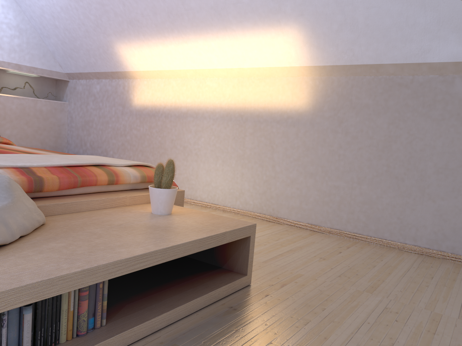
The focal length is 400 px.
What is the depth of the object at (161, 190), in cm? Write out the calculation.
Endpoints: (159, 163), (166, 215)
True size ≈ 25.8 cm
Size in pixels = √((166 - 159)² + (215 - 163)²) = 52 px
Depth = focal length · true size / size in pixels = 400 · 25.8 / 52 = 198.5 cm
